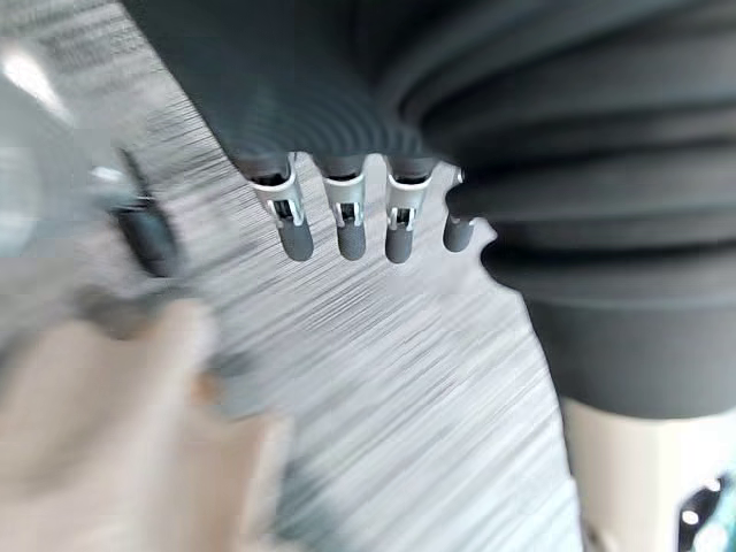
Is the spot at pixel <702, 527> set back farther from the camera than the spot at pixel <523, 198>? yes
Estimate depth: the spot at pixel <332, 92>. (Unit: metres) Estimated at 0.069 metres.
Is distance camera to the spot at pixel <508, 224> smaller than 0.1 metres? yes
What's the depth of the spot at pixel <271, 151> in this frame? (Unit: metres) Approximately 0.090 metres.
